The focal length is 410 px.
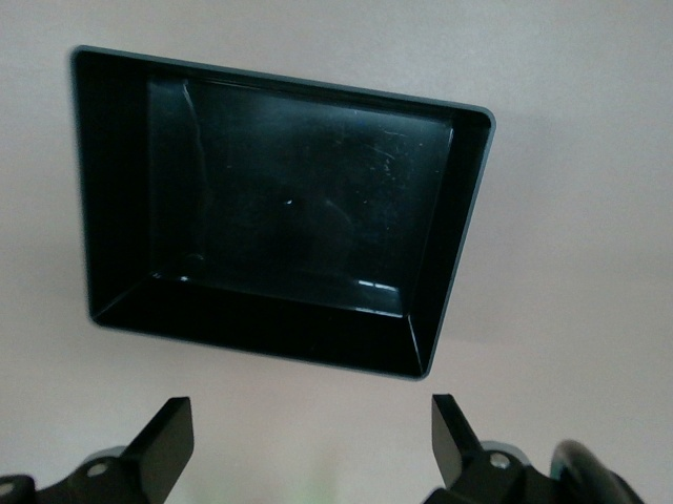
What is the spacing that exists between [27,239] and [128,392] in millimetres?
228

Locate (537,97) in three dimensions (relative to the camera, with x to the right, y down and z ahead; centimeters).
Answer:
(18.8, -14.8, 38.1)

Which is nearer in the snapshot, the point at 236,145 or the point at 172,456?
the point at 172,456

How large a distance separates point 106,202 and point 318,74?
23.4 cm

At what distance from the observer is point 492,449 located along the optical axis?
0.358 ft

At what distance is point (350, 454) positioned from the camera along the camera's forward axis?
546 millimetres

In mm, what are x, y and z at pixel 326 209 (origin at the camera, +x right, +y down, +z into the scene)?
(-13, -47, 433)

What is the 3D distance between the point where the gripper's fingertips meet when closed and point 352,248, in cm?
29.2

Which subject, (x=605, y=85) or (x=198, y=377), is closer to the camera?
(x=605, y=85)

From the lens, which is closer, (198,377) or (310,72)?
(310,72)

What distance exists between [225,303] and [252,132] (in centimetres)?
18.5

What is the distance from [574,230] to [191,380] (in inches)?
19.12

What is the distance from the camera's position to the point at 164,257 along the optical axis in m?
0.47

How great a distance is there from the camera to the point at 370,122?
0.40m

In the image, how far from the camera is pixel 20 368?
0.54 m

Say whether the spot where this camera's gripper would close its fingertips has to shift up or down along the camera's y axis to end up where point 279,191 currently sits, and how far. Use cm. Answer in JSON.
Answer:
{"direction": "up", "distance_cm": 12.5}

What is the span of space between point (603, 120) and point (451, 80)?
15.0 centimetres

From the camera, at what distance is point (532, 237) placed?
1.403ft

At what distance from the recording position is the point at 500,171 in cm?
40.7

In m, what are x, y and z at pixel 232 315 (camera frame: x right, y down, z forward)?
(-0.112, 0.066, 0.430)

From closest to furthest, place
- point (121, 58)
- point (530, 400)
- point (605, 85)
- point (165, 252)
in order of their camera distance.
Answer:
point (121, 58), point (605, 85), point (165, 252), point (530, 400)

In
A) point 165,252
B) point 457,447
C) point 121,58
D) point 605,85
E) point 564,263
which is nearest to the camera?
point 457,447

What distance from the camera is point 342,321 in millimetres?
448

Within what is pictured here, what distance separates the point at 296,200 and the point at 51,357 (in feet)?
1.30

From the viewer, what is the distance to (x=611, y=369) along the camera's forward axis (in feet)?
1.55

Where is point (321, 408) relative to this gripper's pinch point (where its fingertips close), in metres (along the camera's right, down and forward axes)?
(-0.012, 0.141, 0.360)

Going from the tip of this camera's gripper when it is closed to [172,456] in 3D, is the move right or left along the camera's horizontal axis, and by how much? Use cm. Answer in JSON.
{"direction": "left", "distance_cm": 4.3}
